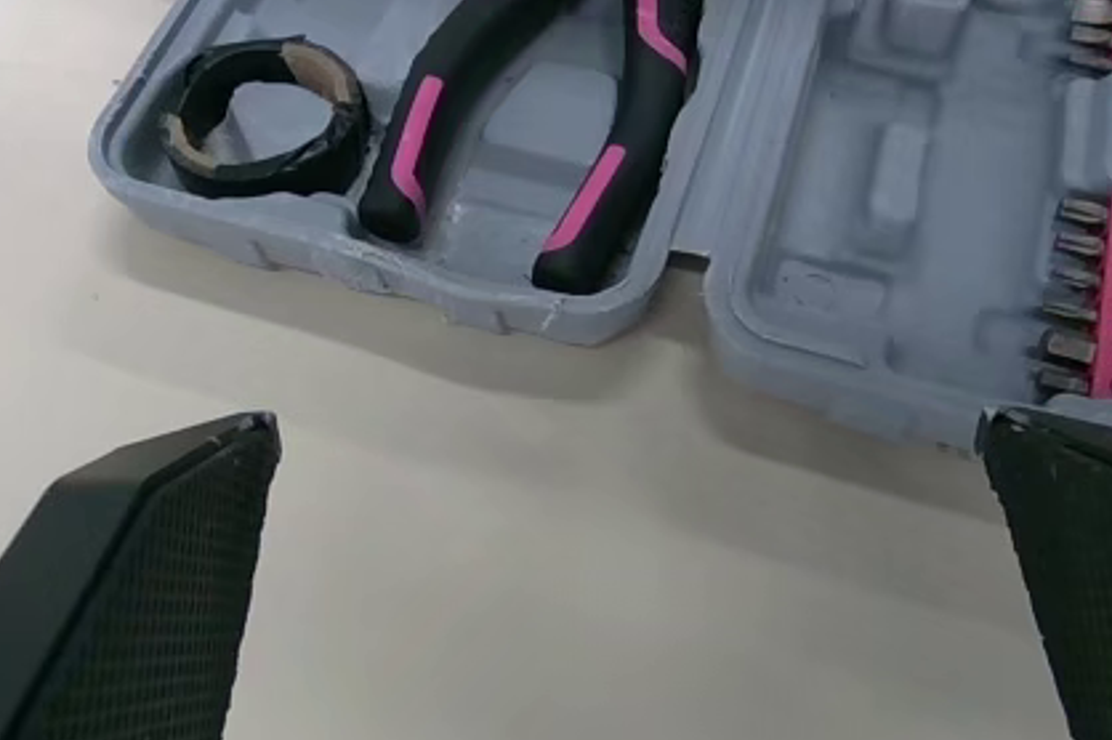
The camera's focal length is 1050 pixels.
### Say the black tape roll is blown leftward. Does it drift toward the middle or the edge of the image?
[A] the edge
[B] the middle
[A]

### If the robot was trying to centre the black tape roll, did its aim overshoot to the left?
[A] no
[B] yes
[A]

